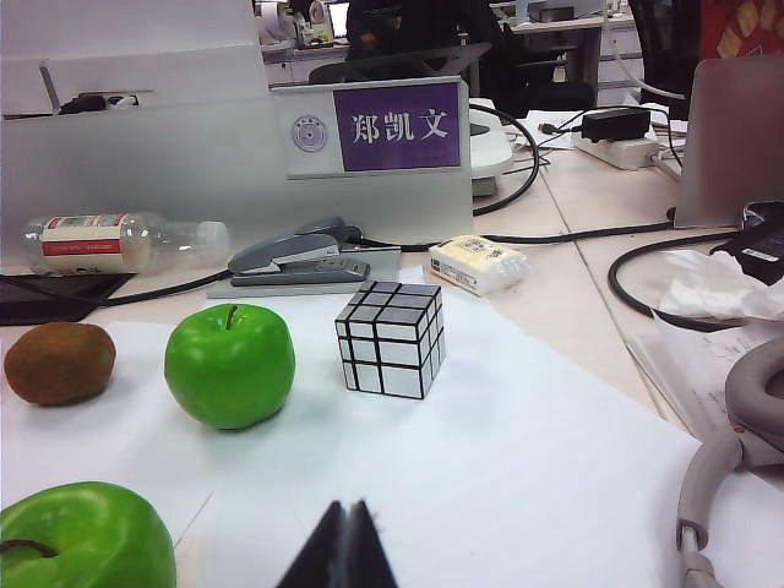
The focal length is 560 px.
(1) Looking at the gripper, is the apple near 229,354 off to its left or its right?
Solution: Left
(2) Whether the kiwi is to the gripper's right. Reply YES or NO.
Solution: NO
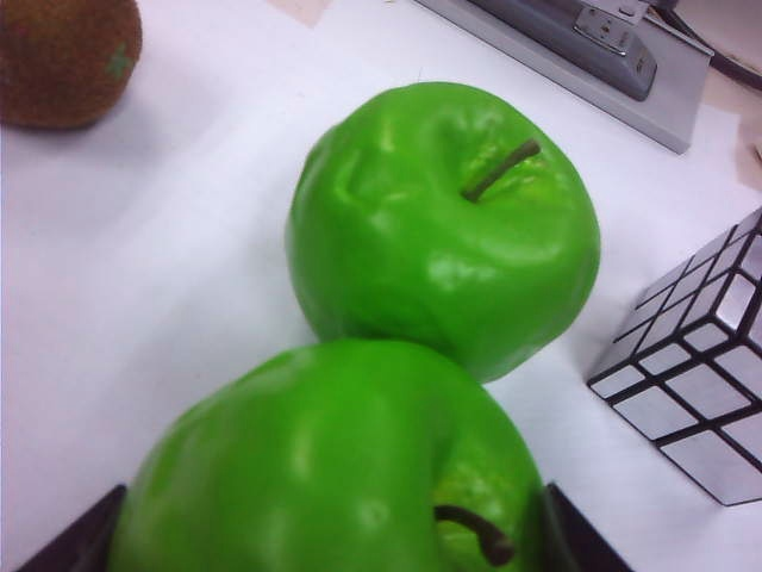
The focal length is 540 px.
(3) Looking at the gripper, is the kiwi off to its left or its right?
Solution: Left
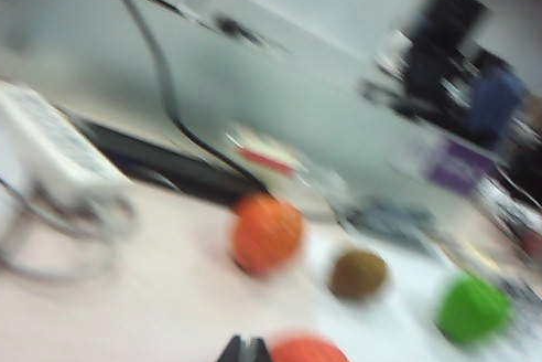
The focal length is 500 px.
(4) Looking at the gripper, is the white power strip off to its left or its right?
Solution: Left
